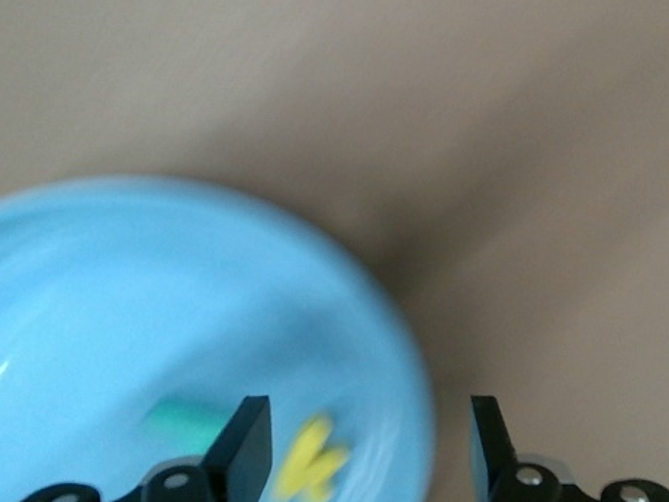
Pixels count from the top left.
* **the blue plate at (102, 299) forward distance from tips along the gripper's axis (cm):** 3.0
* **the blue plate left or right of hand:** left
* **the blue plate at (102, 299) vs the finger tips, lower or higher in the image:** higher
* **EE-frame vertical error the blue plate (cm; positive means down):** -2.9
